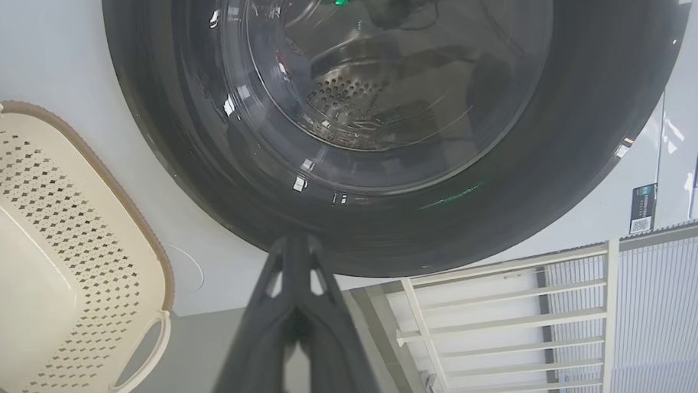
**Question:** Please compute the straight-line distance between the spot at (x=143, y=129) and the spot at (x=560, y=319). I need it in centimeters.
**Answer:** They're about 169.9 cm apart.

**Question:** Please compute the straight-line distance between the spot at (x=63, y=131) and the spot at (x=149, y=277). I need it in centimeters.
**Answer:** They're about 19.3 cm apart.

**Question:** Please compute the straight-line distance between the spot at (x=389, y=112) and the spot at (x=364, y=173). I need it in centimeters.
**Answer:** They're about 6.9 cm apart.

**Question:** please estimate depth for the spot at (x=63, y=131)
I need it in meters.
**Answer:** Approximately 0.339 m.

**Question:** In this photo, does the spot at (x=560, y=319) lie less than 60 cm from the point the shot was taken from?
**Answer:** No.

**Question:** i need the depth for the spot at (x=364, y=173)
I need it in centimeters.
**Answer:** It's roughly 39.9 cm from the lens.

